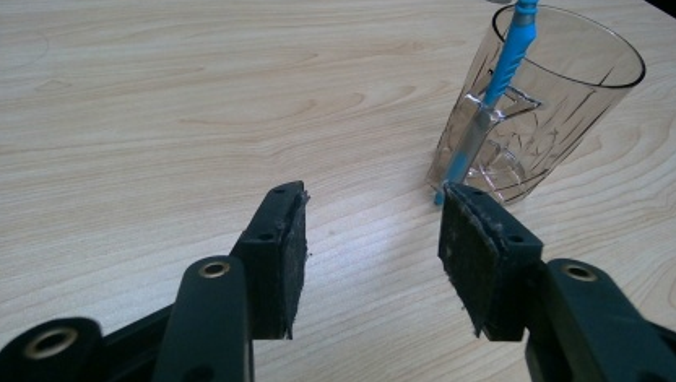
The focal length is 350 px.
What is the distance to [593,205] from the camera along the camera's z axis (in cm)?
25.0

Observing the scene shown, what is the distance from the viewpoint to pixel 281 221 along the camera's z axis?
82 millimetres

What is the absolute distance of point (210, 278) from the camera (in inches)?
2.62

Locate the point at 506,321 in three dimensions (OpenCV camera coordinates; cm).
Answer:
(3.7, 2.8, 7.6)

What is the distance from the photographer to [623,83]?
0.178 meters

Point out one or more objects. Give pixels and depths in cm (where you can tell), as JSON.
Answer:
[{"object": "toothbrush", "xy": [499, 85], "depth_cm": 16.1}, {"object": "glass", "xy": [564, 101]}]

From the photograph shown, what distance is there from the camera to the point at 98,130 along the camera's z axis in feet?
0.760

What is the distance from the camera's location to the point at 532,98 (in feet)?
0.540

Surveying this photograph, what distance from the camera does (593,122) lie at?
0.175 metres

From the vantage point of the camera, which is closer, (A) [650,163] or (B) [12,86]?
(B) [12,86]

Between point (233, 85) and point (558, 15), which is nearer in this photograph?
point (558, 15)

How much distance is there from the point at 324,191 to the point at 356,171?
0.029 m

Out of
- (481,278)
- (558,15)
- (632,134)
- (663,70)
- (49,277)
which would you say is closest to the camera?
(481,278)

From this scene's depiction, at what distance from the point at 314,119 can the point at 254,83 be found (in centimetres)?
6.0

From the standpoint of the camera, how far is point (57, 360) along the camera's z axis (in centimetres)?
5.1

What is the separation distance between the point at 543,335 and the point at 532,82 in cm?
13.2

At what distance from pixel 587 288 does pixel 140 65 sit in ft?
1.032

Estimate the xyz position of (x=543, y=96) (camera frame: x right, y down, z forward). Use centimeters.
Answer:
(9.6, -4.4, 16.3)
